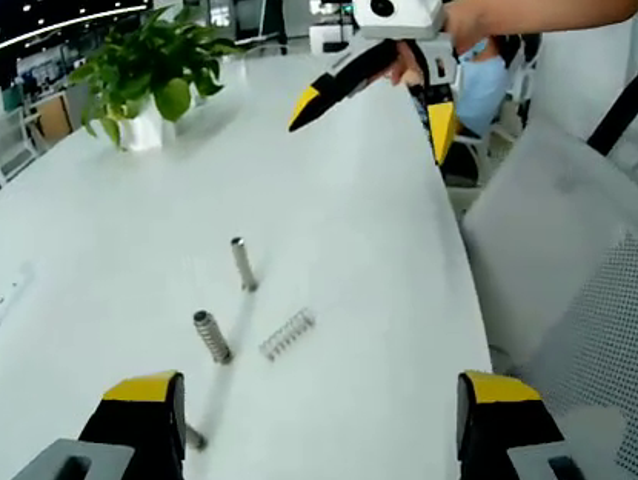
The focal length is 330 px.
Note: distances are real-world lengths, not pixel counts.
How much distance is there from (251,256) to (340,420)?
0.199 meters

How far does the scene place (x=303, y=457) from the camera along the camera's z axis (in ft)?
0.608

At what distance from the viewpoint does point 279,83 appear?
990mm

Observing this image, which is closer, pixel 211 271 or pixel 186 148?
pixel 211 271

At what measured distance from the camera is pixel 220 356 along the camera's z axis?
241mm

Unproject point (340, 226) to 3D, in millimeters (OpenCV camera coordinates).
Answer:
(25, -15, 376)

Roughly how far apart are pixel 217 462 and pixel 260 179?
0.383 m

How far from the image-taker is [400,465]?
17.6cm

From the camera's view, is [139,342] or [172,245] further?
[172,245]

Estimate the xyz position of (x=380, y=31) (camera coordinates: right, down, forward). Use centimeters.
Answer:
(5.7, -19.2, 25.4)

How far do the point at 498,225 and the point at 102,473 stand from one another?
14.09 inches

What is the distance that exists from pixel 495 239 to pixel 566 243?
0.089 m

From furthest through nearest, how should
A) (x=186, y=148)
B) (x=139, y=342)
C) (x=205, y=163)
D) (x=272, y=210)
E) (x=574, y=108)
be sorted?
(x=574, y=108), (x=186, y=148), (x=205, y=163), (x=272, y=210), (x=139, y=342)

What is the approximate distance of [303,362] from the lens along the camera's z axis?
0.246m

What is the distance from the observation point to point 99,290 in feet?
1.025

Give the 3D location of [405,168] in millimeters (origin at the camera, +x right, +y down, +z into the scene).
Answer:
(132, -109, 478)

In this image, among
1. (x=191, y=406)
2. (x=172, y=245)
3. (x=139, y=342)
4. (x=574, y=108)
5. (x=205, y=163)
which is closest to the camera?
(x=191, y=406)

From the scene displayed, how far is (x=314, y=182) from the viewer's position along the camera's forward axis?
460 millimetres

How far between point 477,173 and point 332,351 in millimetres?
1176

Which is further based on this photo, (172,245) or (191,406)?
(172,245)

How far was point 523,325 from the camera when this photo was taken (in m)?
0.247

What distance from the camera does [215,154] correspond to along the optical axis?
565mm

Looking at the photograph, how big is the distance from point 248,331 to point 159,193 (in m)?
0.318
